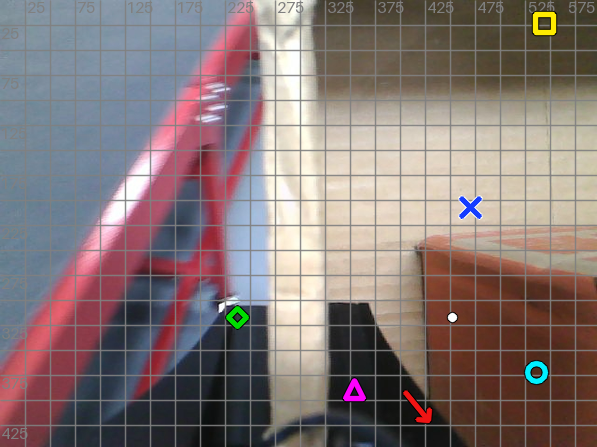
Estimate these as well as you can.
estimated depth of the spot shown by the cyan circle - 17 cm.
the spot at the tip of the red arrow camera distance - 7 cm.
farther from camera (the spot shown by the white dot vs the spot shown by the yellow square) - The spot shown by the yellow square.
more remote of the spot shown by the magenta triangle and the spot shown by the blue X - The spot shown by the blue X.
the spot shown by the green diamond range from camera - 10 cm.
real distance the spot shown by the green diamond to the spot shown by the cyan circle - 13 cm.
